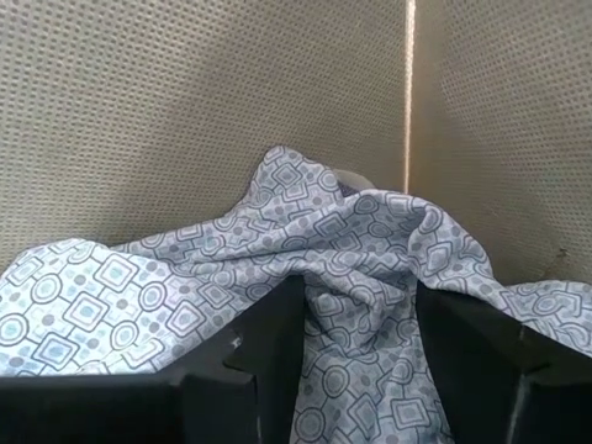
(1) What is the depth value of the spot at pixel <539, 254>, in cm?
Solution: 14.9
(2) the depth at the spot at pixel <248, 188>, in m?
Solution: 0.168
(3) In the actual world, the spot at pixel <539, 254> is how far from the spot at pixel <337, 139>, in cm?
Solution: 9.6
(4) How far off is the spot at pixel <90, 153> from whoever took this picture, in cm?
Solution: 12.7
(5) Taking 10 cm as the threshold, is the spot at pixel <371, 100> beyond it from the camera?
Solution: yes
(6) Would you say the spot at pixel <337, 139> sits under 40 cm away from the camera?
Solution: yes
